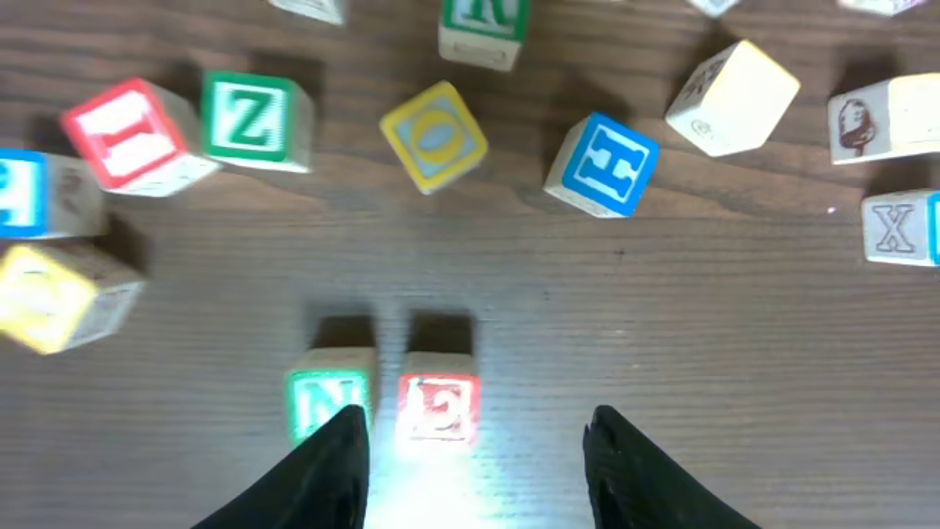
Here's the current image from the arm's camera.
Given that the wooden block at <729, 108> won't move, must the wooden cube at <69, 291> go left or right to reach it? Return JSON.
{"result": "right"}

To drag the wooden block at <729, 108> across to the wooden cube at <69, 291>, does it go up or down in the image? Return JSON.
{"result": "down"}

Looking at this image, if the gripper moves 4 centimeters forward, will the fingertips travel beyond the wooden cube at <69, 291>? Return JSON.
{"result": false}

